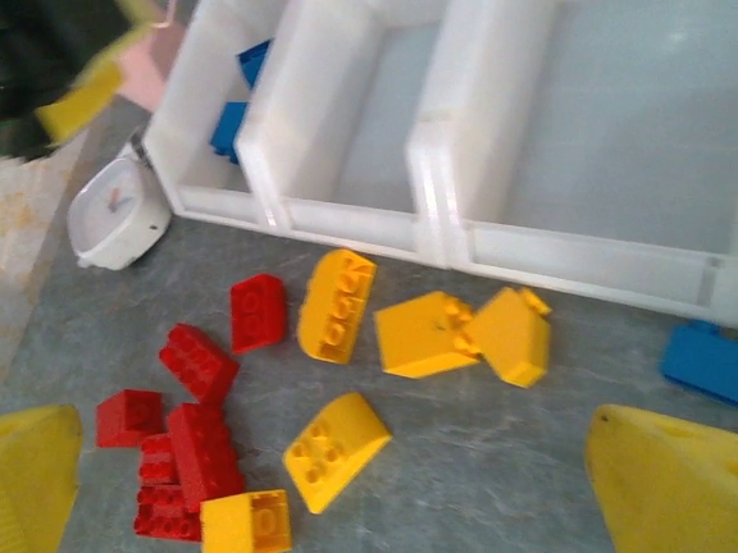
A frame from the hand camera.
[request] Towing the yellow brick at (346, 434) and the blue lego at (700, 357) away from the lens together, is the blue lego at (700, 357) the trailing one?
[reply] yes
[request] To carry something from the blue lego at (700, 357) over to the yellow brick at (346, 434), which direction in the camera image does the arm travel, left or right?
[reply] left
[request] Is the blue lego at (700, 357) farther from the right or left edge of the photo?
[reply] left
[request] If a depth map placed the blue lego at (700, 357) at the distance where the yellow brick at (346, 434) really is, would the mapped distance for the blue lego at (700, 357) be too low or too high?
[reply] too high
